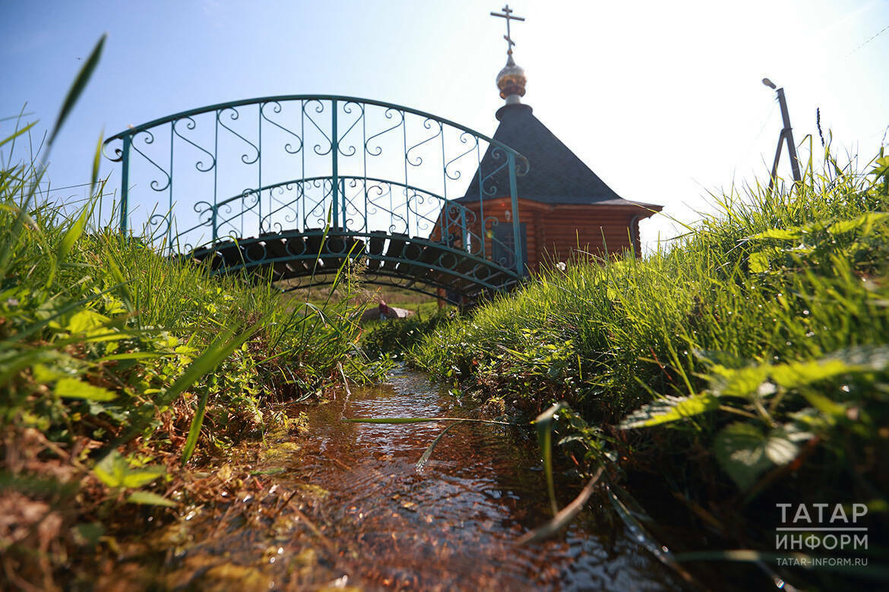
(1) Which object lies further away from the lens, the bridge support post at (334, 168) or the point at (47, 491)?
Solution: The bridge support post at (334, 168) is the farther one.
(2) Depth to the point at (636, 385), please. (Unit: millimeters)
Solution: Close to 1077 mm.
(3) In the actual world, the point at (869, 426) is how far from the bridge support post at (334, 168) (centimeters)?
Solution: Looks like 368.3 cm.
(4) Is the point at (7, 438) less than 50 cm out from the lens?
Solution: no
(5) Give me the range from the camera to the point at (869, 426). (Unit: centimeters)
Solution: It's 67.5 cm away.
